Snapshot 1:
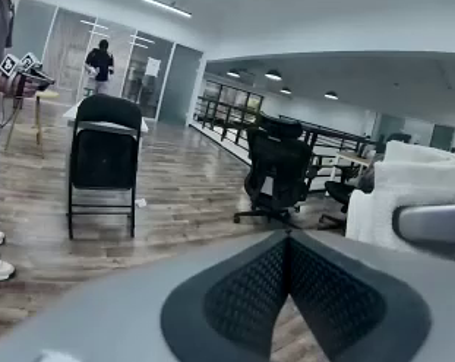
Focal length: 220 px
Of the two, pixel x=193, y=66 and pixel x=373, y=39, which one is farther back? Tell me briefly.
Pixel x=193, y=66 is further away.
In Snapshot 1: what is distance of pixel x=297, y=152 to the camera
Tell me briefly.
Estimated at 1.54 meters.
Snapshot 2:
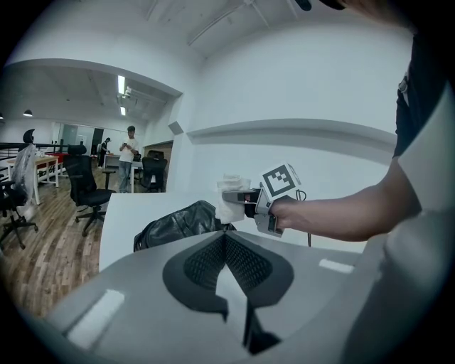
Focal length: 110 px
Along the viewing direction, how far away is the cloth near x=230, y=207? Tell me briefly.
The camera is 0.30 meters from the cloth near x=230, y=207.
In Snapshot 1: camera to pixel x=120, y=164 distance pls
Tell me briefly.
The depth is 1.63 meters.
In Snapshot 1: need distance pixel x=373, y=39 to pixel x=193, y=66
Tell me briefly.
Somewhere around 4.69 meters.
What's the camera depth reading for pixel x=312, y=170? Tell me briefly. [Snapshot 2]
Depth: 0.65 meters.
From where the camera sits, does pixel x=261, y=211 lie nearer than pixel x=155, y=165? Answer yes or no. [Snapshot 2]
Yes.
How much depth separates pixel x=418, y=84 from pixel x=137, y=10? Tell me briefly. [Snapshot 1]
About 0.95 meters.
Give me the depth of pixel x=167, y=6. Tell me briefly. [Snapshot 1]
It's 4.15 meters away.
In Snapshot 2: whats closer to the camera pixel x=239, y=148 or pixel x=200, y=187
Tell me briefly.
Pixel x=239, y=148 is nearer.
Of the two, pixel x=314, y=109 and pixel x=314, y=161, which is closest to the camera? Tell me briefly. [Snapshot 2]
Pixel x=314, y=109.
